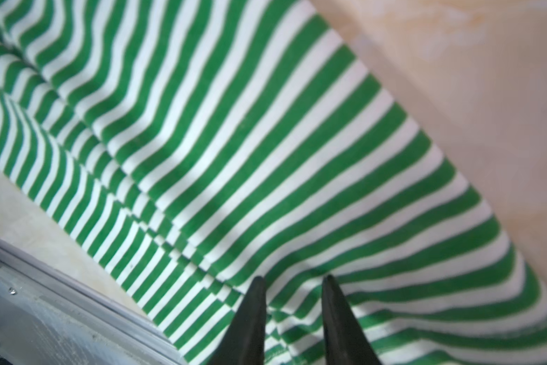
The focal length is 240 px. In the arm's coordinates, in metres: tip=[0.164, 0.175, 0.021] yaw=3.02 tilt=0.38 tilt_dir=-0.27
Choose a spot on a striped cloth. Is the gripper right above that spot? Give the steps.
Striped cloth: pixel (167, 98)
Where the gripper would land: (292, 282)
Error right in the image ≈ -0.044 m
Error up in the image ≈ 0.068 m
Image right, in the arm's axes = (cos(yaw), sin(yaw)) = (cos(3.02), sin(3.02)) = (-0.993, 0.121)
Image up, in the arm's axes = (-sin(yaw), cos(yaw)) = (-0.121, -0.993)
Move = error right * image right + error up * image up = -0.044 * (-0.993, 0.121) + 0.068 * (-0.121, -0.993) = (0.035, -0.073) m
Goal = tip + move = (0.164, 0.175) + (0.035, -0.073) = (0.199, 0.102) m
Length of the move = sqrt(0.035^2 + (-0.073)^2) = 0.081 m
Lined up (within 0.02 m)? 0.081 >= 0.02, so no
